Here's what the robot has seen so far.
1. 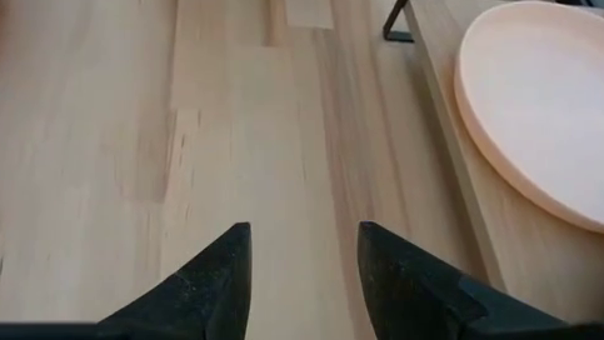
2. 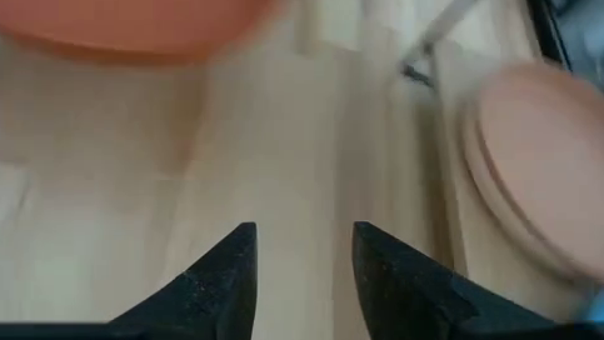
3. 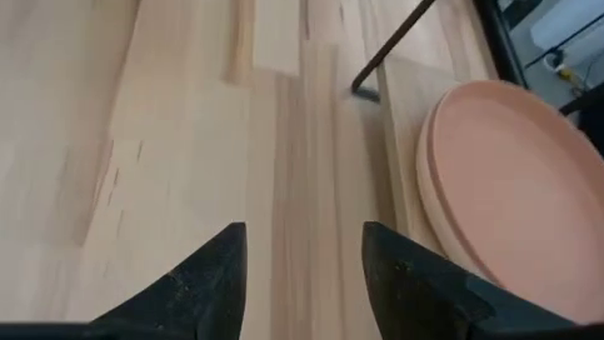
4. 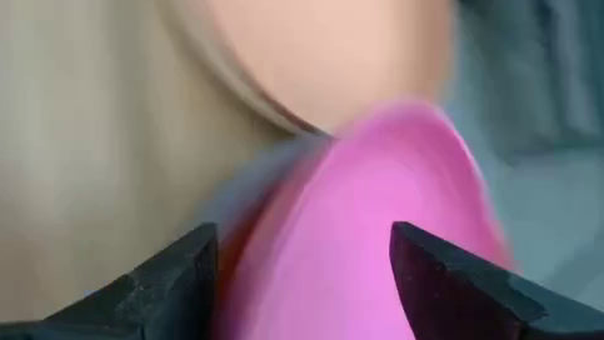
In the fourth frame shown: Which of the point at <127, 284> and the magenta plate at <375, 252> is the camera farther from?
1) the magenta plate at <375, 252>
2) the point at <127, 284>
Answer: 1)
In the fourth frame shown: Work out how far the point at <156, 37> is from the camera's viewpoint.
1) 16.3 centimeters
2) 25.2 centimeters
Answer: 1)
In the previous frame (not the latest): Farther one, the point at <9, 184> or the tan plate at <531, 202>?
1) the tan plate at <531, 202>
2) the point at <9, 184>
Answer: 1)
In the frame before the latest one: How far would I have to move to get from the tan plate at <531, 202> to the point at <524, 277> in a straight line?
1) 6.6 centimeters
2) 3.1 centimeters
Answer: 1)
